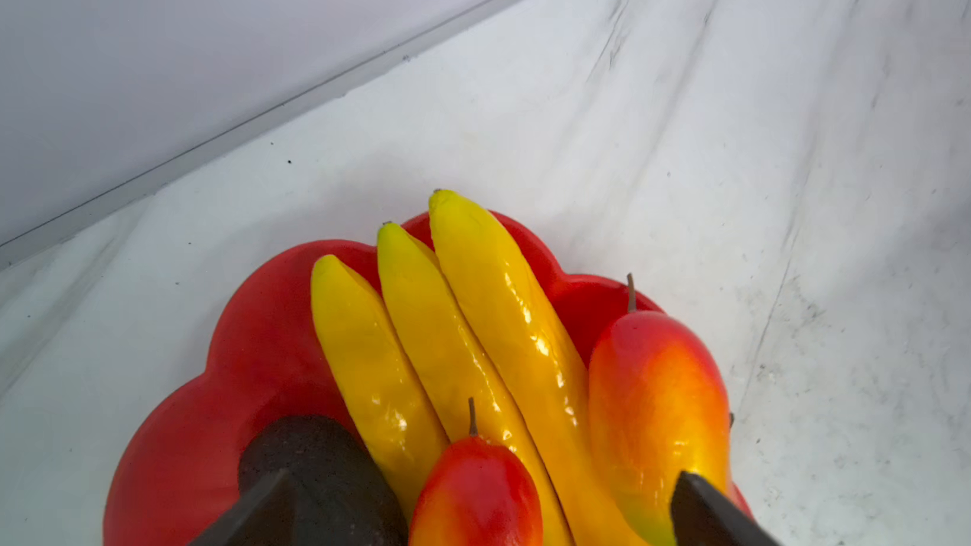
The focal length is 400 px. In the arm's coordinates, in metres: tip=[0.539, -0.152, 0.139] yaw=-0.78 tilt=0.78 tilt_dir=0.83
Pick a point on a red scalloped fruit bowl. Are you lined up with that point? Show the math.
Red scalloped fruit bowl: at (266, 379)
Going straight down, the gripper lands at: (490, 473)
Error right in the image ≈ -0.108 m
Error up in the image ≈ 0.034 m
Image right, in the arm's axes = (cos(yaw), sin(yaw)) = (cos(-0.78), sin(-0.78)) = (0.711, -0.703)
Image up, in the arm's axes = (-sin(yaw), cos(yaw)) = (0.703, 0.711)
Move = error right × image right + error up × image up = -0.108 × (0.711, -0.703) + 0.034 × (0.703, 0.711) = (-0.053, 0.100) m
Target = tip + move = (0.539, -0.152) + (-0.053, 0.100) = (0.486, -0.052) m
Distance to move = √((-0.053)² + 0.100²) = 0.113 m
Lined up (within 0.02 m)? 0.113 ≥ 0.02, so no
